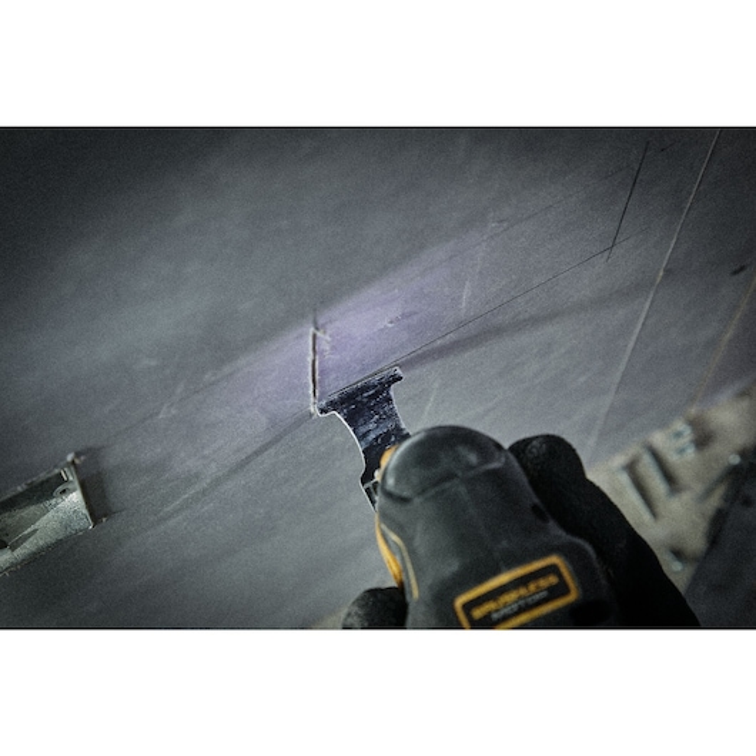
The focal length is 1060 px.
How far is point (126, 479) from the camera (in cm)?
47.6
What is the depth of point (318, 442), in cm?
54.1
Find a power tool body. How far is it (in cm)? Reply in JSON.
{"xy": [467, 525], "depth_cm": 43.0}
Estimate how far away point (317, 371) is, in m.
0.493
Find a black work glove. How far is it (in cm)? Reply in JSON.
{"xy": [576, 521], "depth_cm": 46.8}
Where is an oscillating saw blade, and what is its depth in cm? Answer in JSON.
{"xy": [370, 420], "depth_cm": 52.8}
